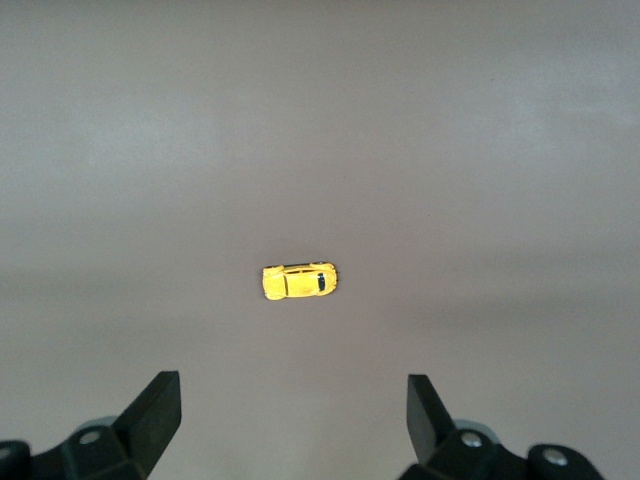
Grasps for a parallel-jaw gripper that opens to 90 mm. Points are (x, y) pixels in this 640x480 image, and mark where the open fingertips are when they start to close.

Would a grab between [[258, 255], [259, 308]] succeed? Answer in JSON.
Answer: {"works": false, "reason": "slips"}

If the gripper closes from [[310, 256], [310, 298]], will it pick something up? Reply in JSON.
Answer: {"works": true}

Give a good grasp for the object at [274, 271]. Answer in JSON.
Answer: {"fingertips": [[298, 259], [303, 299]]}

